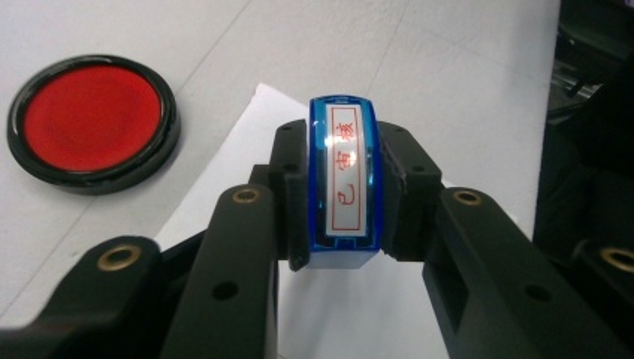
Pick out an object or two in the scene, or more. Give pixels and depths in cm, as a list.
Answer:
- blue stamp (344, 180): 9.7 cm

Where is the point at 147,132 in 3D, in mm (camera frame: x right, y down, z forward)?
(-77, -21, 146)

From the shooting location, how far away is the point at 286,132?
0.106 m

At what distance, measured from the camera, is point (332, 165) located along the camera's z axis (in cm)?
9.7

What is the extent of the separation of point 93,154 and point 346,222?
4.55 inches

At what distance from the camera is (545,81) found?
0.213 meters

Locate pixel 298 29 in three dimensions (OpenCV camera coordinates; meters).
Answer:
(-0.012, -0.093, 0.200)

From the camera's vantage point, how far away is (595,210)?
9.13 inches

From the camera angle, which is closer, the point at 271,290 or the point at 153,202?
the point at 271,290

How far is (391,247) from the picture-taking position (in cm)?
9.3

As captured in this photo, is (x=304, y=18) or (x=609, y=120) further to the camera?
(x=609, y=120)

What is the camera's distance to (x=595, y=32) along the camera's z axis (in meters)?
0.600

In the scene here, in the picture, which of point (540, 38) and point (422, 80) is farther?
point (540, 38)

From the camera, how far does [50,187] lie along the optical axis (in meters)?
0.143

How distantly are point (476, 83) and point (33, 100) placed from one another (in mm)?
236

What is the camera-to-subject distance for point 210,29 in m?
0.190

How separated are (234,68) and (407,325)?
0.158 meters

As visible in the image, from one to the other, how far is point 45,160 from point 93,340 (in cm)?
12.7
